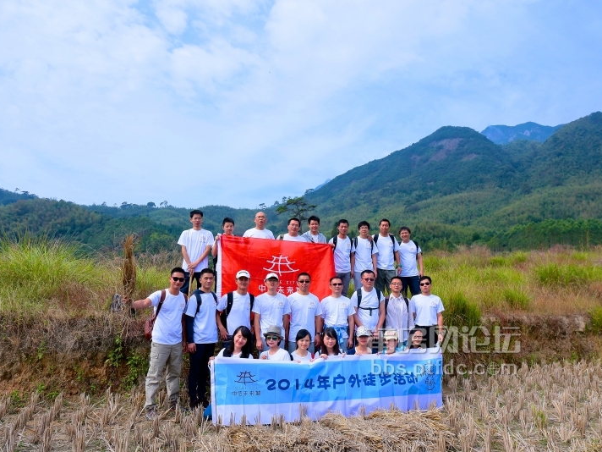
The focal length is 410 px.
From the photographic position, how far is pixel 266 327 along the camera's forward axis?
5.54 metres

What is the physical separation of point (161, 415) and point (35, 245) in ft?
16.5

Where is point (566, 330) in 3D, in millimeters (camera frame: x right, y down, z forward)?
(5584, 2200, 8393)

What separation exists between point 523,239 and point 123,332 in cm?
2703

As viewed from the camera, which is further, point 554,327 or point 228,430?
point 554,327

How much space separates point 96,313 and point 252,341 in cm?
255

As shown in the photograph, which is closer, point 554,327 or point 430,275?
point 554,327

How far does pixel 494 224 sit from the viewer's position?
46332mm

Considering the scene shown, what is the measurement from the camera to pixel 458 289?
883cm

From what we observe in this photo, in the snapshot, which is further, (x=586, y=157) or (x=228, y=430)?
(x=586, y=157)

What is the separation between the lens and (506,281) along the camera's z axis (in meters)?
10.4

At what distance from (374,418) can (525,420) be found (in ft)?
6.87

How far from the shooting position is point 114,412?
534cm

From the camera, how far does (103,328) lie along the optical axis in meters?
6.46

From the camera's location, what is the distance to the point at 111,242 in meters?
12.0

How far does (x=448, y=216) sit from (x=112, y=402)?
5363cm

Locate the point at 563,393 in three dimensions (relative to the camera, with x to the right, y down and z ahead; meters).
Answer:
(3.78, 2.40, 5.74)

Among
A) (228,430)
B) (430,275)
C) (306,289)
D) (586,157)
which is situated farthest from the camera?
(586,157)

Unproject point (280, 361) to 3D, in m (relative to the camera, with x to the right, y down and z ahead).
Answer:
(-0.25, 1.69, 5.07)

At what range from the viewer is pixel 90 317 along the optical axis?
652 cm

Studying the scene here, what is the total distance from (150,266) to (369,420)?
20.2 feet

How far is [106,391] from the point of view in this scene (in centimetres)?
615

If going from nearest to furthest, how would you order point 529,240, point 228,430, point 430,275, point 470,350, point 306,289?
point 228,430, point 306,289, point 470,350, point 430,275, point 529,240
